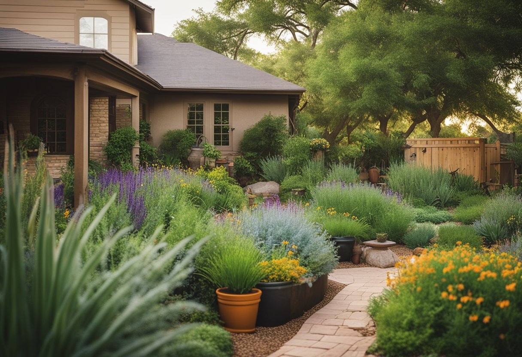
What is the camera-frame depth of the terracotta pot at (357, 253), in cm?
710.5
